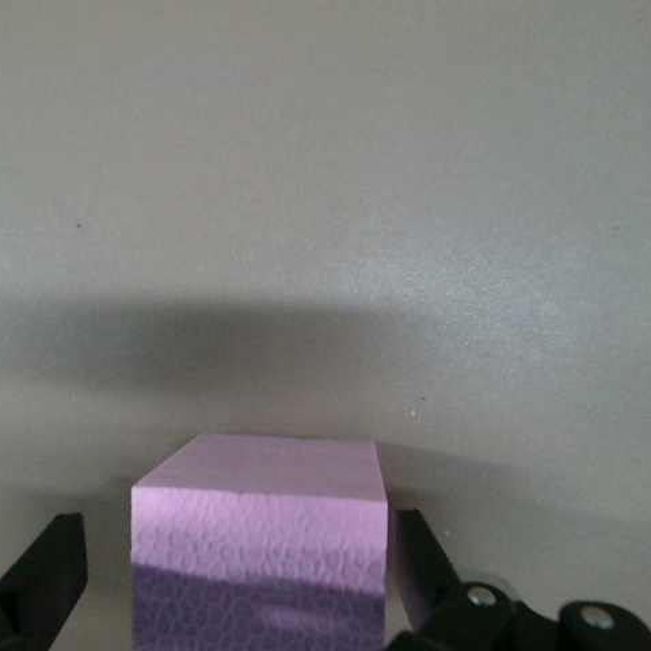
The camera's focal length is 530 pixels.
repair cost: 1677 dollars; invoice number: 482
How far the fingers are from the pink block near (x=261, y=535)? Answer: ~1.8 inches
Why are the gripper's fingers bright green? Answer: They aren't green; they're black.
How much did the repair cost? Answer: The repair cost 1677 dollars.
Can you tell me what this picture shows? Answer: A pinkish-purple block with a bumpy textured front sits between two black gripper fingers on a plain grey surface.
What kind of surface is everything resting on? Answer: It is a plain, greyish surface with a slight sheen and some soft shadows.
